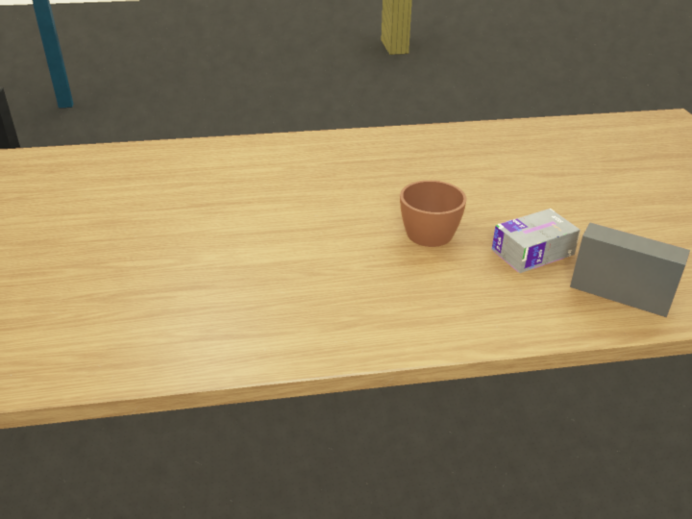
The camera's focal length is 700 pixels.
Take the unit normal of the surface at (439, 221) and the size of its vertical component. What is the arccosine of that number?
About 84°

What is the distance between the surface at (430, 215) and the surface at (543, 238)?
About 17.1 cm

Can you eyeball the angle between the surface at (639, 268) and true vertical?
About 0°

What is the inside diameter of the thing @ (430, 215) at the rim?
About 9.4 cm

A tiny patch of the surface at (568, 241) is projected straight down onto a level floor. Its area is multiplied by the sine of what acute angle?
About 0°

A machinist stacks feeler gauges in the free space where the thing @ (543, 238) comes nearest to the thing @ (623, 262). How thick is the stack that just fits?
About 3.8 cm

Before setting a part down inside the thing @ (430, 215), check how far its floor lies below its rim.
About 6.7 cm

